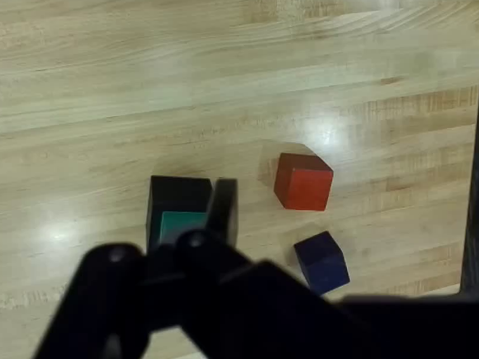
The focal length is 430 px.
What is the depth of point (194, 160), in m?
0.492
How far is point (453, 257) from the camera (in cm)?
66.1
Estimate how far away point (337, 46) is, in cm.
49.1
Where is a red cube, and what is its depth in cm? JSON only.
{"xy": [304, 172], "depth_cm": 47.7}
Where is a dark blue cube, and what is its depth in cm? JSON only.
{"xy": [317, 249], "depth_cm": 55.0}
